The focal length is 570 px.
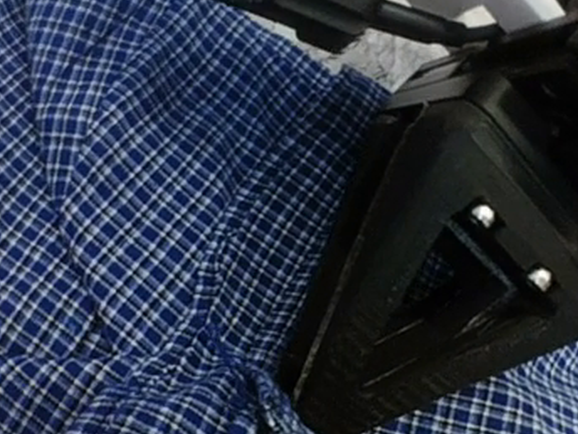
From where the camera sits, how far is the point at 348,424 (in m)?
0.125

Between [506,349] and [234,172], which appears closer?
[506,349]

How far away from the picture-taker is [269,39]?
19.8cm

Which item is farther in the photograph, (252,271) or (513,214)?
(252,271)

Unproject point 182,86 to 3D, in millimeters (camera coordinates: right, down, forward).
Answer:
(-37, -43, 185)

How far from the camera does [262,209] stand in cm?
17.3

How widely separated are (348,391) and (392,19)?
84mm

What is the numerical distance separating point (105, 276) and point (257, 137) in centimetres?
6.9

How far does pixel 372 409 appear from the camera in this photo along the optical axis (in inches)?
4.89

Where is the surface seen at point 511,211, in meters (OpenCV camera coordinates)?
(0.045, -0.001, 0.108)

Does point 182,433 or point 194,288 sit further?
point 194,288

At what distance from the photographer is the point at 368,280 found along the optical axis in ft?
0.381

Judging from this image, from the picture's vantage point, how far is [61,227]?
15.6 centimetres

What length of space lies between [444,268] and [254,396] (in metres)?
0.065

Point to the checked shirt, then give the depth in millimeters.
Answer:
[49,199], 162 millimeters

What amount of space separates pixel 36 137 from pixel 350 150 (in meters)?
0.102

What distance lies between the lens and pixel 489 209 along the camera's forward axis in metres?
0.109

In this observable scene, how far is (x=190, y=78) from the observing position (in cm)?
18.7
